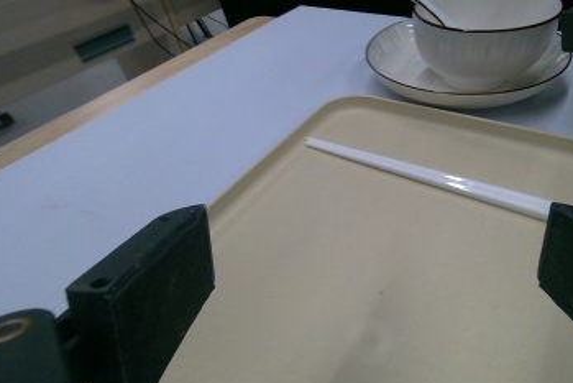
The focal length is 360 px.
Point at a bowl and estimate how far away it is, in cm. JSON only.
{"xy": [483, 53], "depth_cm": 26.2}
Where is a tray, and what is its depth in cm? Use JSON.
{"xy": [378, 298], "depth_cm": 18.7}
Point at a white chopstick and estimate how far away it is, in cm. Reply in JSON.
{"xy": [529, 204], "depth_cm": 21.9}
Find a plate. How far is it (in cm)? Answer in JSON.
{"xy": [412, 73], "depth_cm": 33.8}
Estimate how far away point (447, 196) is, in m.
0.23
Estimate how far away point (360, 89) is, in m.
0.35
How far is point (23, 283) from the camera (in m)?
0.22
